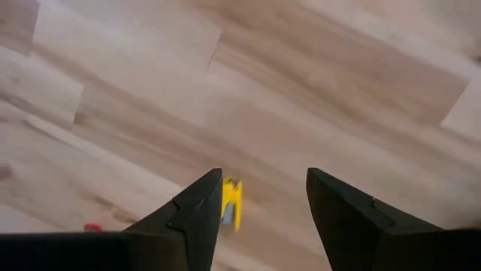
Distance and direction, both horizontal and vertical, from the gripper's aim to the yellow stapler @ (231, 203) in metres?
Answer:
0.020 m to the left, 0.057 m down
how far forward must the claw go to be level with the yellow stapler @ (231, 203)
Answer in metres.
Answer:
0.060 m
